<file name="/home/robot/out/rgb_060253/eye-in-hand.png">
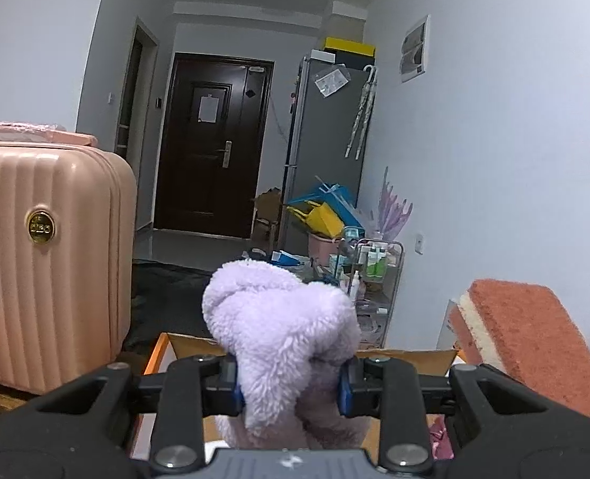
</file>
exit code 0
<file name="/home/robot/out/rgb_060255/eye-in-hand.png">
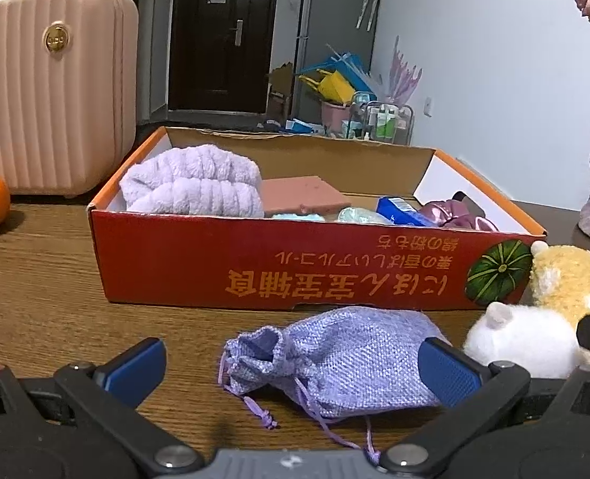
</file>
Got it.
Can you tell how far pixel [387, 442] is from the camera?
About 181 millimeters from the camera.

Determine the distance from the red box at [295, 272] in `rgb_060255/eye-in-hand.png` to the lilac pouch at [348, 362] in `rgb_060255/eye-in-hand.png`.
Straight line: 77 millimeters.

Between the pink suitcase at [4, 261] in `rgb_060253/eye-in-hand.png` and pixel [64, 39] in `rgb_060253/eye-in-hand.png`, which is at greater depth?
I'd go with pixel [64, 39] in `rgb_060253/eye-in-hand.png`.

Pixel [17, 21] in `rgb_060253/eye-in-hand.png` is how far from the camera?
Estimated at 1958 millimeters.

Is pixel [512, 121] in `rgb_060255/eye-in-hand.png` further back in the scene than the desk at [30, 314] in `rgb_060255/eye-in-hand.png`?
yep

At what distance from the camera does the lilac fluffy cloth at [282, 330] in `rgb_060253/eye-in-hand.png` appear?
It's roughly 105 millimeters from the lens.

